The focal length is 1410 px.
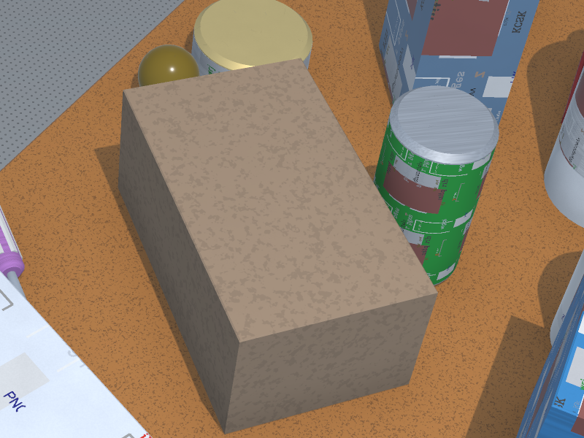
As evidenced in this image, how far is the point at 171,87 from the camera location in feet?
2.855

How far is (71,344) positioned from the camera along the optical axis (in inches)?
33.10

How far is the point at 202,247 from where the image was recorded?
2.582 ft

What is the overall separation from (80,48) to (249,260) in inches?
57.71

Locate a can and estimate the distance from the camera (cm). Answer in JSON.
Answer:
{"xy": [249, 36], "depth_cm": 99.6}

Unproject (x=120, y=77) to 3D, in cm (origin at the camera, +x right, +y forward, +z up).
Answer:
(-12.2, 100.1, 10.0)

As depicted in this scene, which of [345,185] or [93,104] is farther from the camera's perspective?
[93,104]

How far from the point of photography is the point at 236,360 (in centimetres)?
75.9

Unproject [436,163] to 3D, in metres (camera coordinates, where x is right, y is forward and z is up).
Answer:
(0.083, 0.816, 0.032)

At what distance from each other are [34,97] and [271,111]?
4.252 feet

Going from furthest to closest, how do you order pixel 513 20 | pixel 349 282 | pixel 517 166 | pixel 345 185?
1. pixel 517 166
2. pixel 513 20
3. pixel 345 185
4. pixel 349 282

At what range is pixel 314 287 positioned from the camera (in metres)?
0.778

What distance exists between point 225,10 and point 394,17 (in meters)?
0.121

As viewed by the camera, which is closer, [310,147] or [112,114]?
[310,147]

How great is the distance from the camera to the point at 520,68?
1.064 m

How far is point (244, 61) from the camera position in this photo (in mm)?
977

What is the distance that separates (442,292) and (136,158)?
0.214 meters

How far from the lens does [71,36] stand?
220.5 centimetres
